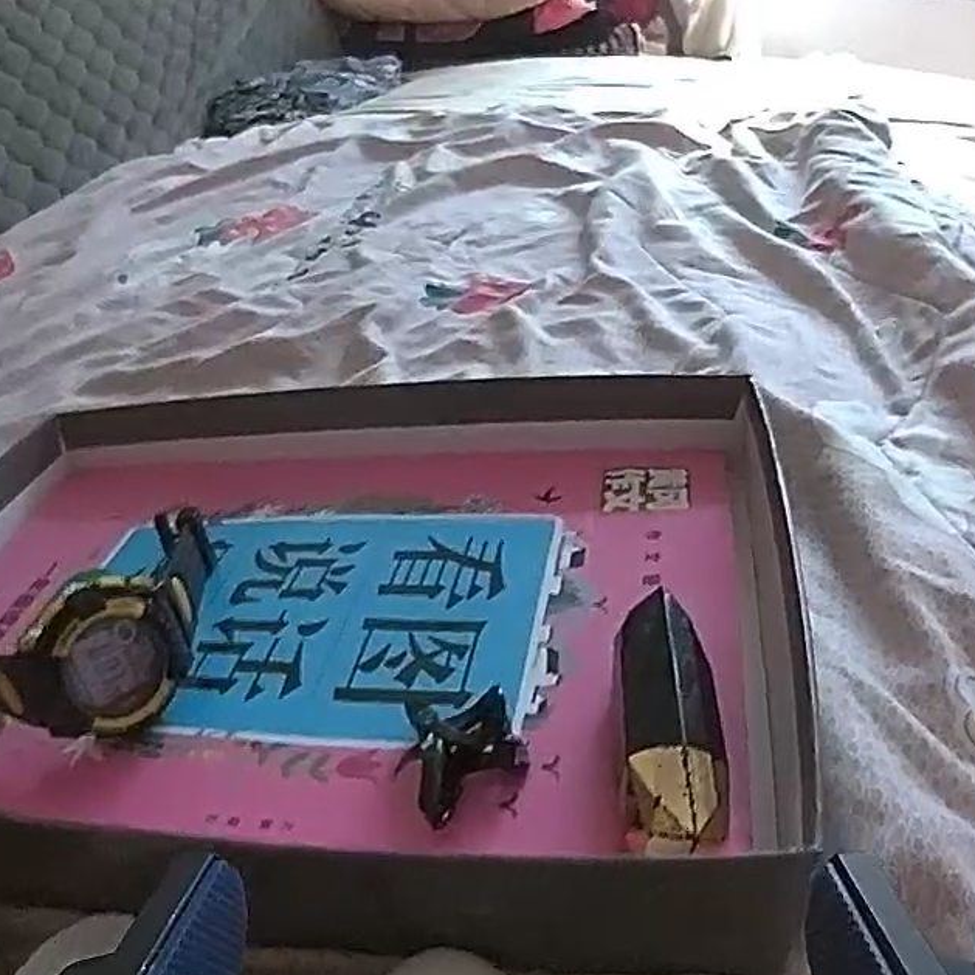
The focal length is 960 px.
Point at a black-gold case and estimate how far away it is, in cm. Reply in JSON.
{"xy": [671, 709], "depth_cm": 21.1}
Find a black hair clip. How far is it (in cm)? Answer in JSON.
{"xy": [462, 758], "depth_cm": 22.1}
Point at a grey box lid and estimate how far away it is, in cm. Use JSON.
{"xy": [552, 913], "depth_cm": 17.8}
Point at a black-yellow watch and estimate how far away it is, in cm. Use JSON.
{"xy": [95, 662], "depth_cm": 23.5}
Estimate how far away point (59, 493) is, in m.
0.38
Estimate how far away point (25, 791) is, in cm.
23.6
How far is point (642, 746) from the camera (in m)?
0.20
